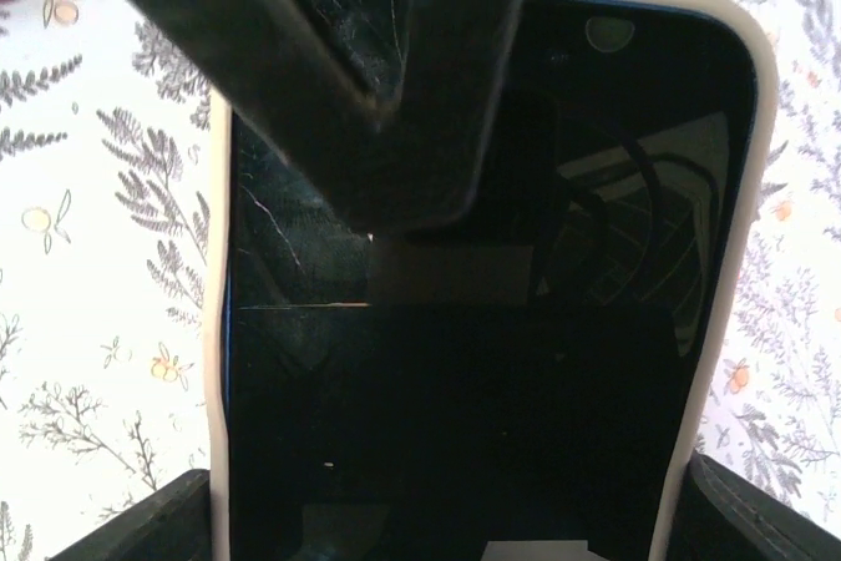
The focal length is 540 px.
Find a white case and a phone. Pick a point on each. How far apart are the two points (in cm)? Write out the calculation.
White case: at (744, 28), depth ≈ 7.2 cm
Phone: at (459, 368), depth ≈ 8.2 cm
Gap across the image ≈ 6.1 cm
Depth gap = 8.2 - 7.2 = 1.0 cm
Total distance = sqrt(gap across the image^2 + depth gap^2) = sqrt(6.1^2 + 1.0^2) = 6.2 cm
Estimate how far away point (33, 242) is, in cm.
17.5
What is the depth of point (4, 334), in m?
0.170
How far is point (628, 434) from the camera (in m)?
0.085
